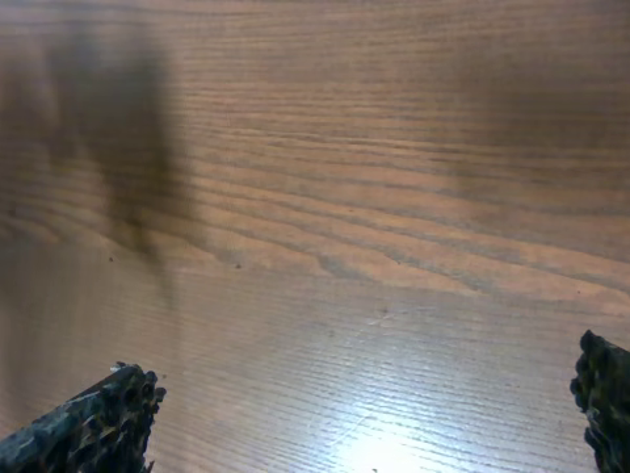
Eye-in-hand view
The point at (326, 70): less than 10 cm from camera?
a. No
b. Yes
a
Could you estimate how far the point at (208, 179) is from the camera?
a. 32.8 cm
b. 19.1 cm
a
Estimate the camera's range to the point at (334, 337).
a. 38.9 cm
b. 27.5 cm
b
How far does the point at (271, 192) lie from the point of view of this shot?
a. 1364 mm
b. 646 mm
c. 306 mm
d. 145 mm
c
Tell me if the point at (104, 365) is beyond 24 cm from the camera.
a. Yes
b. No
a
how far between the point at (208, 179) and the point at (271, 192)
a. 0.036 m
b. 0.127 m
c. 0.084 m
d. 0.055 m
d
